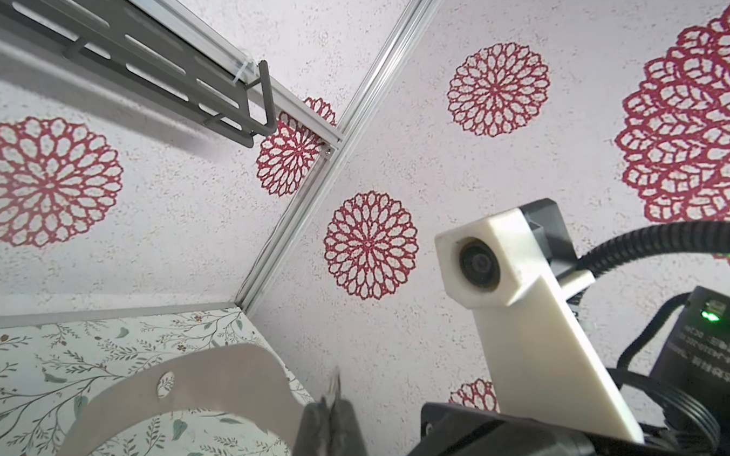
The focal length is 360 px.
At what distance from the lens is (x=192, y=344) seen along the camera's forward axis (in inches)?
23.24

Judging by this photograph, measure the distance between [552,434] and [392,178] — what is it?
65.3 cm

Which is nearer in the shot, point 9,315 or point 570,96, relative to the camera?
point 9,315

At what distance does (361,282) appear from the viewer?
756 mm

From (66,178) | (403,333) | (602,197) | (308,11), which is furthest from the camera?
(403,333)

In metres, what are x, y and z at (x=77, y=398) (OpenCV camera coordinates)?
(-0.337, 0.187, 0.400)

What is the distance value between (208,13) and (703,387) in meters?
0.549

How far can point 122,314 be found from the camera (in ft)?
1.788

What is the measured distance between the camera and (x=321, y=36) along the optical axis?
0.615m

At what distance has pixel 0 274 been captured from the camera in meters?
0.416

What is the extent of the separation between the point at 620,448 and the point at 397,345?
1.976 ft

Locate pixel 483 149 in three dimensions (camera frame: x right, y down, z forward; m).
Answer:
(0.213, -0.138, 0.693)

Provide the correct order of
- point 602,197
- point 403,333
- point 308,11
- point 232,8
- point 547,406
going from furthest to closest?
point 403,333
point 602,197
point 308,11
point 232,8
point 547,406

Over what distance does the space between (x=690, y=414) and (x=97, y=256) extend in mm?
634

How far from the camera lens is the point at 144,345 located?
1.724 ft

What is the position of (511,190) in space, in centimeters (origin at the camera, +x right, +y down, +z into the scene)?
(25.3, -6.4, 66.6)

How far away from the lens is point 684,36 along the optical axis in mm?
593

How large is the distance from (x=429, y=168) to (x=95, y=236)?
578 millimetres

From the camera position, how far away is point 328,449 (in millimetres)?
77

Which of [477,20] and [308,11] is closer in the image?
[308,11]

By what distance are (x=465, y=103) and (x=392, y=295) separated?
0.377 m

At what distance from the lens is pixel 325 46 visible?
63.6 centimetres
